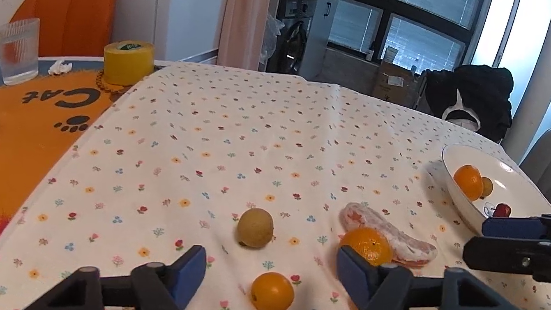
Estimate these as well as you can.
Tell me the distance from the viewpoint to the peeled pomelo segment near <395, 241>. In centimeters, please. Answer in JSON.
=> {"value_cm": 21.6}
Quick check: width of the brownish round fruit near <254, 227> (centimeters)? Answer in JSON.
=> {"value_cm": 2.5}
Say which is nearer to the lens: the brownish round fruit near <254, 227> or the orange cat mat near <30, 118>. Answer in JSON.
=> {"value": "brownish round fruit"}
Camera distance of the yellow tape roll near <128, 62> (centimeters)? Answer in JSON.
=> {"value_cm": 37.8}
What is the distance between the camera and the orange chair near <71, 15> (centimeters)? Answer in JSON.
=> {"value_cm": 73.4}
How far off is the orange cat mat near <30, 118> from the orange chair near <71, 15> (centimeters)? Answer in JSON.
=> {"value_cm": 74.1}
